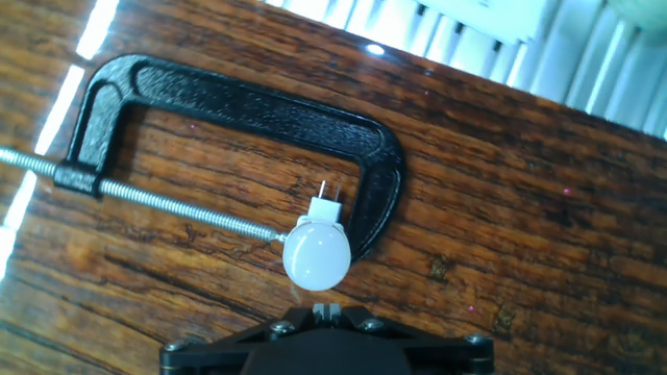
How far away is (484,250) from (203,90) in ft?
0.977

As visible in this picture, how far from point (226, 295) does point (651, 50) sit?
1.528 feet

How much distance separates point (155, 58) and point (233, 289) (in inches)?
8.68

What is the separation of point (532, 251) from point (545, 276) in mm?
27

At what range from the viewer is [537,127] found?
445 mm

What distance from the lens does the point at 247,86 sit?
0.425 meters

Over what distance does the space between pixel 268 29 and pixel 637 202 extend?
1.259ft

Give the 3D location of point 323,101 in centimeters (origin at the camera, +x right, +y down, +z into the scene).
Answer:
(-1.2, -7.6, 43.9)

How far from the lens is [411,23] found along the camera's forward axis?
44.5 centimetres

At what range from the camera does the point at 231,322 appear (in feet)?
1.431

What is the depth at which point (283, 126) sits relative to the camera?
42.7 centimetres

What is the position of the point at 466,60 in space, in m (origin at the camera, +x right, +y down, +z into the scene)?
(0.122, -0.115, 0.446)

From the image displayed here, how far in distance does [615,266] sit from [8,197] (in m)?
0.566

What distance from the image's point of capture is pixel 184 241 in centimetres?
43.5

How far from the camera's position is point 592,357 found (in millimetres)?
445

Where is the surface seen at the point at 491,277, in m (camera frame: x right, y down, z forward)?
(0.145, 0.089, 0.443)

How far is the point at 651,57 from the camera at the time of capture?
45.2 cm

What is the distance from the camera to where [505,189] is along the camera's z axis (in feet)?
1.457
